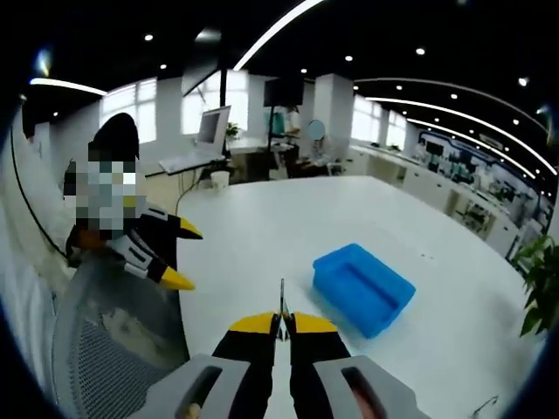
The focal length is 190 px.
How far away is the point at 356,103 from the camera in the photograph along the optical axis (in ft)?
14.145

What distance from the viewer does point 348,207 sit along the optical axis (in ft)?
2.146

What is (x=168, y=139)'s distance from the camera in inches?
129.54

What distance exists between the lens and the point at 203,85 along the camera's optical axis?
3.007m

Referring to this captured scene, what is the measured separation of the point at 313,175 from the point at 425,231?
1.789 m

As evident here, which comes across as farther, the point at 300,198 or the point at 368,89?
the point at 368,89

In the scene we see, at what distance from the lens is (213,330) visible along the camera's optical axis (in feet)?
0.778

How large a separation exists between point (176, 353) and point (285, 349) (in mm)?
166

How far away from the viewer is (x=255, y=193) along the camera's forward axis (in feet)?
2.356

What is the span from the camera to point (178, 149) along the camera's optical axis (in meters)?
3.517

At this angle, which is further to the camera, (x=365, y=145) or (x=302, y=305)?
(x=365, y=145)

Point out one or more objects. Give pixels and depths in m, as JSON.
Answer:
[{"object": "container", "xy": [362, 289], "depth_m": 0.320}]

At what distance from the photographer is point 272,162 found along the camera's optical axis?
230.1cm

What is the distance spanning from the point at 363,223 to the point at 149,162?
14.916ft

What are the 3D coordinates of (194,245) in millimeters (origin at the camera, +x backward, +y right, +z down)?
(-413, -212, 54)

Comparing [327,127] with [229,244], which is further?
[327,127]

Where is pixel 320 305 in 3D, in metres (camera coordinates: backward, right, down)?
(-0.296, 0.069, 0.142)

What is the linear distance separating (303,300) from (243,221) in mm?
304
